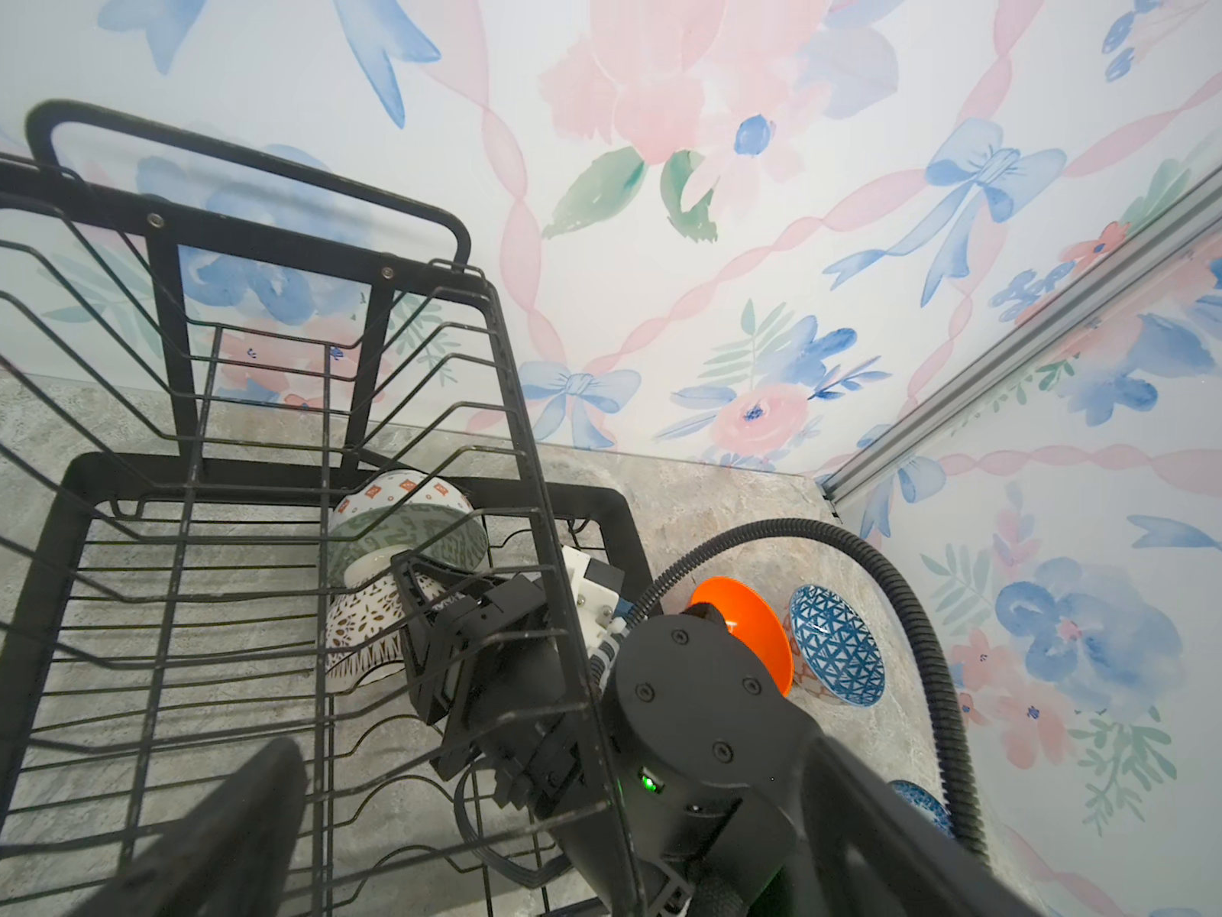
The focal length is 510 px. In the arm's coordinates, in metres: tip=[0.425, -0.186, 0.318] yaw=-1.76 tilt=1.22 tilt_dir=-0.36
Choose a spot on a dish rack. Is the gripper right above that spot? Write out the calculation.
Dish rack: at (85, 494)
Where the gripper would land: (347, 895)
Gap right in the picture ≈ -0.211 m
Gap up in the picture ≈ 0.186 m
Picture right, in the arm's axes = (cos(yaw), sin(yaw)) = (cos(-1.76), sin(-1.76)) = (-0.188, -0.982)
Picture up, in the arm's axes = (-sin(yaw), cos(yaw)) = (0.982, -0.188)
Move = gap right × picture right + gap up × picture up = -0.211 × (-0.188, -0.982) + 0.186 × (0.982, -0.188) = (0.222, 0.172) m
Target = tip + move = (0.425, -0.186) + (0.222, 0.172) = (0.647, -0.014) m
Length of the move = √(0.222² + 0.172²) = 0.281 m
Lined up (within 0.02 m)? 0.281 ≥ 0.02, so no
